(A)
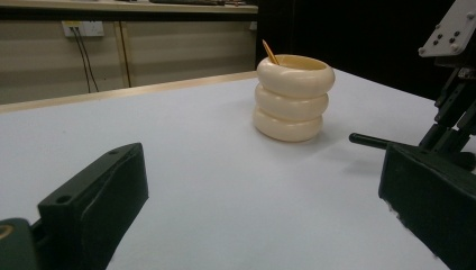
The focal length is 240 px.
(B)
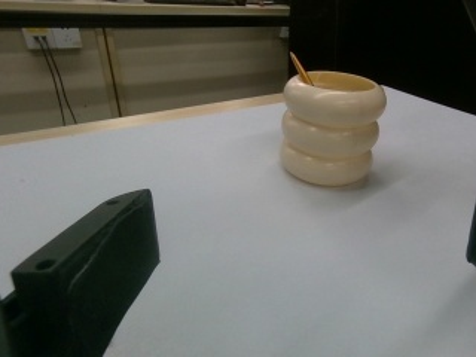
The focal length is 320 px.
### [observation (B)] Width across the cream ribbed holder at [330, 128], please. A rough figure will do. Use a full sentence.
The cream ribbed holder at [330, 128] is roughly 10 cm across.

